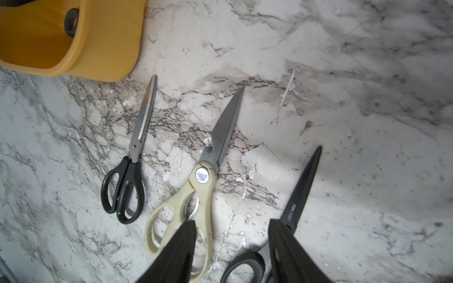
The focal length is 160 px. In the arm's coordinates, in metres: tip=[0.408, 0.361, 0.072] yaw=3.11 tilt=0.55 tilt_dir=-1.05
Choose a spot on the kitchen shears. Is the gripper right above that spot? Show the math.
Kitchen shears: pixel (203, 176)
Spot straight below the gripper: (246, 198)
Offset right in the picture ≈ -0.039 m
Offset up in the picture ≈ 0.018 m
Picture right, in the arm's axes = (cos(yaw), sin(yaw)) = (cos(3.11), sin(3.11)) = (-1.000, 0.032)
Picture up, in the arm's axes = (-sin(yaw), cos(yaw)) = (-0.032, -1.000)
Move = offset right × picture right + offset up × picture up = -0.039 × (-1.000, 0.032) + 0.018 × (-0.032, -1.000) = (0.038, -0.019) m
Target = tip + move = (0.408, 0.361) + (0.038, -0.019) = (0.446, 0.342) m
Length of the move = √(0.038² + (-0.019)²) = 0.042 m
Lined up (within 0.02 m)? 0.042 ≥ 0.02, so no
